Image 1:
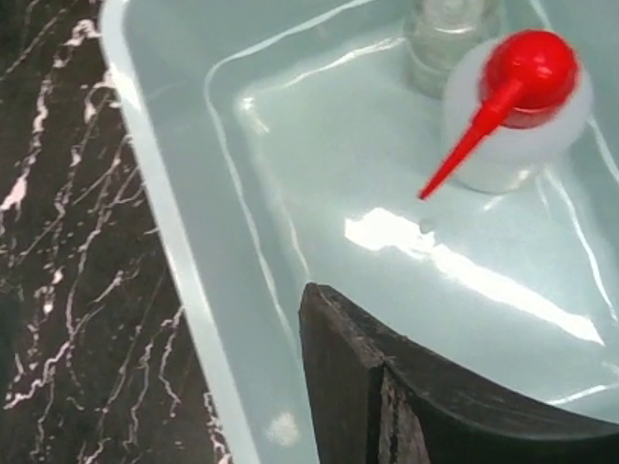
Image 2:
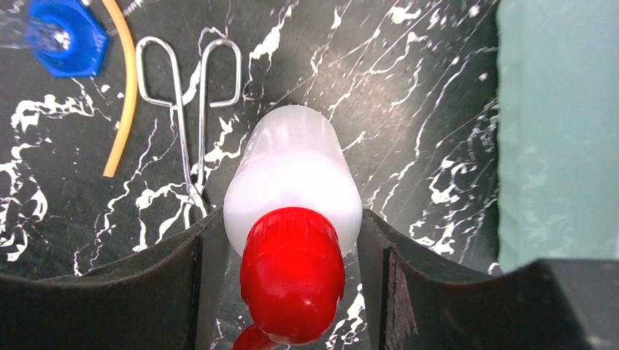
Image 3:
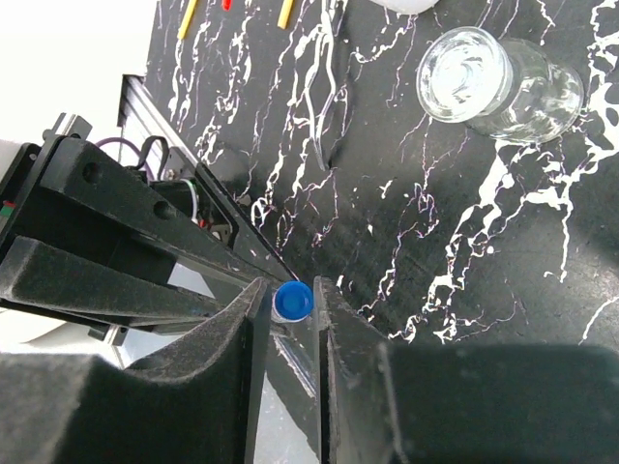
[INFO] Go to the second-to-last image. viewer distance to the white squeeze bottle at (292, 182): 11.7cm
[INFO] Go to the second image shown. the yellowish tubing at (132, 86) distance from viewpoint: 23.4cm
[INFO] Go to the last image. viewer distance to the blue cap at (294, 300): 12.8cm
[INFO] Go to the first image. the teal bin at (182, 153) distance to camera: 30.4cm
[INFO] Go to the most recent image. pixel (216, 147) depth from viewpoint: 51.0cm
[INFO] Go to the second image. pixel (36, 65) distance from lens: 23.1cm
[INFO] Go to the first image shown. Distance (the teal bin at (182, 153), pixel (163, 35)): 5.9cm
